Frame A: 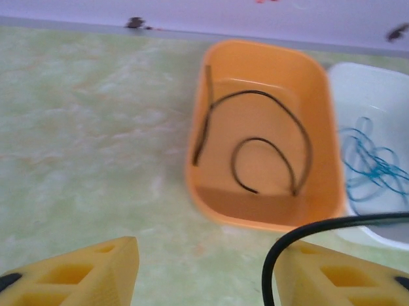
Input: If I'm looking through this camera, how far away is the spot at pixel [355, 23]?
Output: Around 18.2 inches
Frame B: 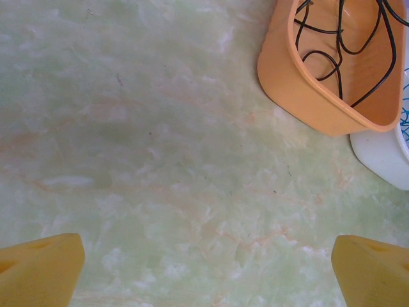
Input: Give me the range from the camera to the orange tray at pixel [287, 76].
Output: Around 9.1 inches
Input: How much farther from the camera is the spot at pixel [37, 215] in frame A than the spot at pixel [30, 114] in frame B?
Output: 3.9 inches
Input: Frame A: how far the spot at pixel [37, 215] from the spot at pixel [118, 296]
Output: Around 9.8 inches
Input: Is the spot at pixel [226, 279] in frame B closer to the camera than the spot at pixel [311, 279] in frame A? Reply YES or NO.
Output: NO
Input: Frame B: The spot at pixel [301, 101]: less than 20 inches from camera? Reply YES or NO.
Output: YES
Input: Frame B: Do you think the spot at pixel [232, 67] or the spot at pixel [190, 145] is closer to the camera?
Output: The spot at pixel [190, 145]
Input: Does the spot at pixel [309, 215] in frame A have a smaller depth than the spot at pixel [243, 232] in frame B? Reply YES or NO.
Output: NO
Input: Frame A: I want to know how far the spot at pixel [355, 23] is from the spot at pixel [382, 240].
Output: Around 15.6 inches
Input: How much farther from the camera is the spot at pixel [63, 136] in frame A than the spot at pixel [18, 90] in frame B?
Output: 5.6 inches
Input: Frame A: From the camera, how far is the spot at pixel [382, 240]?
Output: Around 9.7 inches
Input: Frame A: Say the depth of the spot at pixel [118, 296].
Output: Around 3.0 inches
